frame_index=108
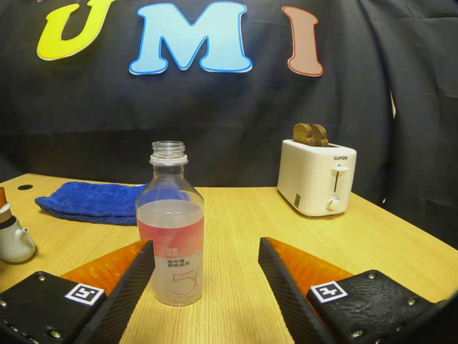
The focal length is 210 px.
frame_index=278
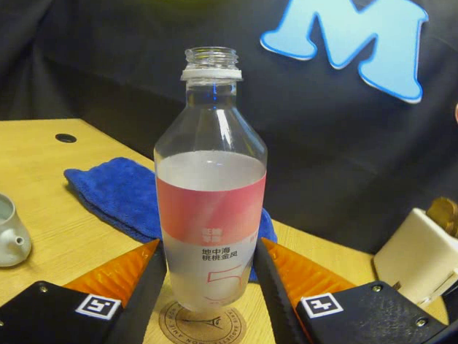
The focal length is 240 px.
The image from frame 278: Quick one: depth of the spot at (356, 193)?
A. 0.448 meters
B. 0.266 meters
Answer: A
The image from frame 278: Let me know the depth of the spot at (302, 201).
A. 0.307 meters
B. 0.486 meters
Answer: B
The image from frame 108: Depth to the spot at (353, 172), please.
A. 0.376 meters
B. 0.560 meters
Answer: A
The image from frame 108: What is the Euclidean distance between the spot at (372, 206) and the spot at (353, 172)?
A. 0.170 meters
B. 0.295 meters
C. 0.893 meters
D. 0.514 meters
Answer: A
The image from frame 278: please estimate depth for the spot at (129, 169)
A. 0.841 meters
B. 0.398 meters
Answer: B
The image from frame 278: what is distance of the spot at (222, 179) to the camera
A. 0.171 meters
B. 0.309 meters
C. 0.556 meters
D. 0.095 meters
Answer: D
